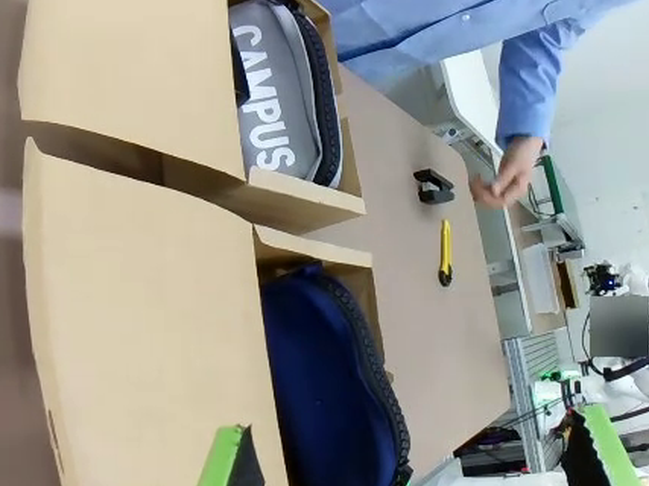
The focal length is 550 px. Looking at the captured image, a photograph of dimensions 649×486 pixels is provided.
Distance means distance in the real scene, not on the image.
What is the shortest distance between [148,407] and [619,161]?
143.17 inches

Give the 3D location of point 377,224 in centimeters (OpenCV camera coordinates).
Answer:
(7.4, -2.7, 76.8)

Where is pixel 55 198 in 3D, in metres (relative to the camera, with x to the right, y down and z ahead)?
(-0.115, -0.021, 0.217)

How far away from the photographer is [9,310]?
0.973ft

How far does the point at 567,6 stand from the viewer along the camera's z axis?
2.488 ft

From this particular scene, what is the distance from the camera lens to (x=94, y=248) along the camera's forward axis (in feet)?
0.770

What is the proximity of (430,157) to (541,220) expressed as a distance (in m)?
1.748

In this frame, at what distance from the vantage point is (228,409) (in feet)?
1.006

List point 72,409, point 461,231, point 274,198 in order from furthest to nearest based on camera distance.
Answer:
1. point 461,231
2. point 274,198
3. point 72,409

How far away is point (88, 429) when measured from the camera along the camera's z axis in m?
0.204

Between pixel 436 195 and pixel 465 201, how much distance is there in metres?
0.218

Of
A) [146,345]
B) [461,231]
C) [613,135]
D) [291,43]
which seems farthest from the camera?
[613,135]

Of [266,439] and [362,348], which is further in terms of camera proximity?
[362,348]

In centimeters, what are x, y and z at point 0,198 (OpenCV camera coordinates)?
(-20.5, -3.2, 30.7)

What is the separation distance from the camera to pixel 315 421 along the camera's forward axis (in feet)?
1.427

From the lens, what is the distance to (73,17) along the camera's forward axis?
0.845 ft

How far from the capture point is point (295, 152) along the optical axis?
49.4 centimetres

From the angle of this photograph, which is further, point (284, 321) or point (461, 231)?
point (461, 231)

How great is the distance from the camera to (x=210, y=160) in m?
0.353

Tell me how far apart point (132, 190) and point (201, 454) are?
139mm

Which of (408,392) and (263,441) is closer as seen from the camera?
(263,441)

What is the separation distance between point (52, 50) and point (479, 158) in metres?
2.087

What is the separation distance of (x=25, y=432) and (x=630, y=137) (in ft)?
12.235
